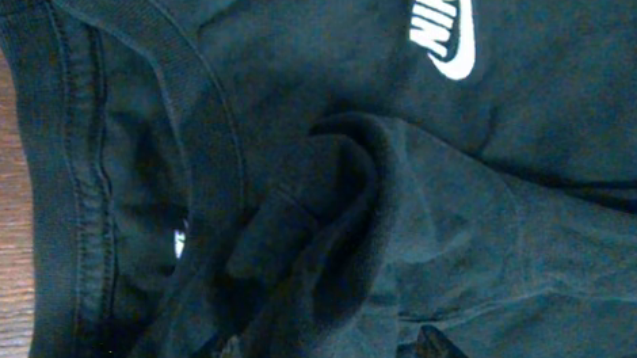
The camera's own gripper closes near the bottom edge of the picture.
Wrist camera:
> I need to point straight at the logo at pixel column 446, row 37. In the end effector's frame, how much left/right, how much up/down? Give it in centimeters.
Shift 4 centimeters right and 5 centimeters up.
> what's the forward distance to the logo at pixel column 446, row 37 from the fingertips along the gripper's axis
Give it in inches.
Around 3 inches forward.
